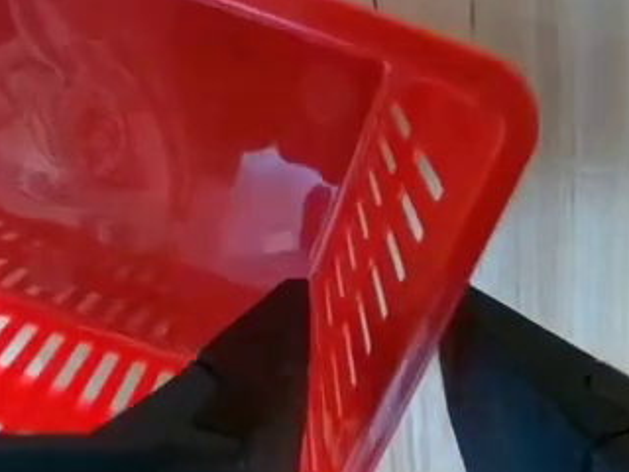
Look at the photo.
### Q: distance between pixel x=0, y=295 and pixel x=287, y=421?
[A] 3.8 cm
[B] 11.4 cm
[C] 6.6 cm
[B]

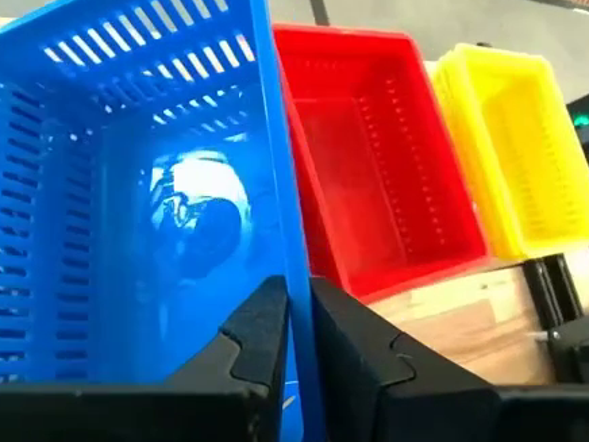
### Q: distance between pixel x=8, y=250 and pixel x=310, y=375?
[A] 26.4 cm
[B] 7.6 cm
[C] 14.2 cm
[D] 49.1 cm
[C]

